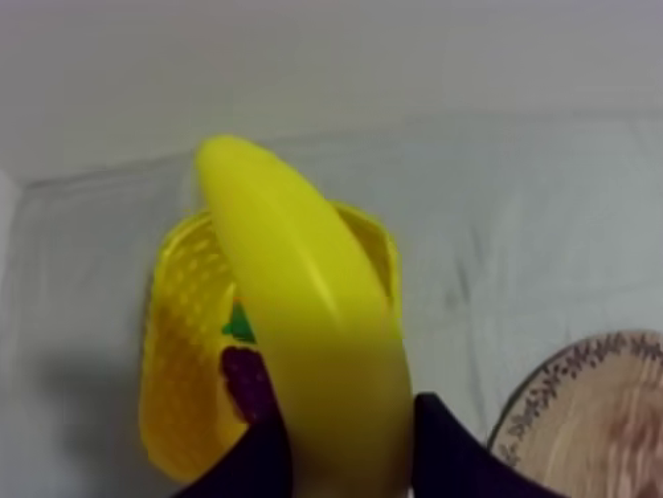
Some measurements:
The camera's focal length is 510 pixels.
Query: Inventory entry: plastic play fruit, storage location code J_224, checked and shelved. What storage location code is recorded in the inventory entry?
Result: J_224
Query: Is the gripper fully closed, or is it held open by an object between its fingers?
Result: Held open by an object
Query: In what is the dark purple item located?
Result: In the yellow basket
Query: How far is the yellow basket at (176,384) from where the picture was taken? No need to be exact. Write numbers in words.
Result: Thirty-seven centimetres.
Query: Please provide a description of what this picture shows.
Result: A yellow banana-shaped object is held between dark gripper fingers above a yellow basket containing a dark purple and green item, with a round, wood-toned item with a decorated rim at the lower right, all on a pale grey surface.
